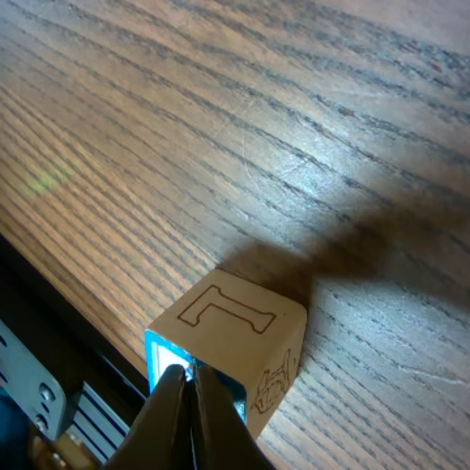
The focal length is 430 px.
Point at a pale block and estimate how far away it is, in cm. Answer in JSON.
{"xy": [234, 325], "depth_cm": 10.3}
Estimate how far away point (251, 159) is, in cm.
9.9
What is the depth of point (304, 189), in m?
0.094
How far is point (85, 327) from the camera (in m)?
0.188
